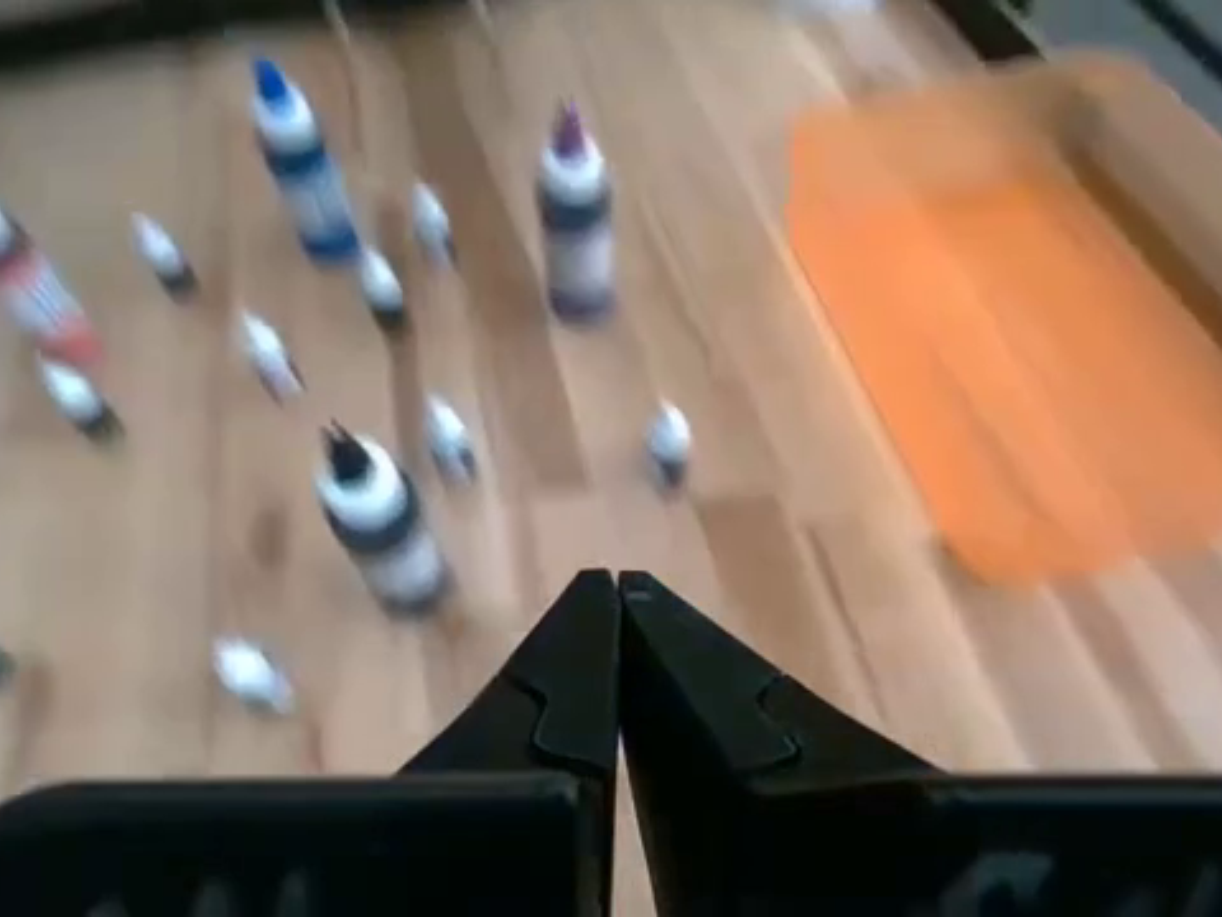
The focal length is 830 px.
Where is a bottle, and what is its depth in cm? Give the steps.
Pixel: (306, 174)
Edge pixels: (256, 63), (344, 261)
Size in the image = √((344 − 256)² + (261 − 63)²) = 217 px
Physical size ≈ 11.3 cm
Depth = focal length × physical size / size in the image = 830 × 11.3 / 217 = 43.2 cm
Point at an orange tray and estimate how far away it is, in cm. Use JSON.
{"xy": [1075, 281], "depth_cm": 42.6}
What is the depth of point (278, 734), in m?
0.339
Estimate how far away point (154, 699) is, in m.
0.351
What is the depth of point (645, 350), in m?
0.428
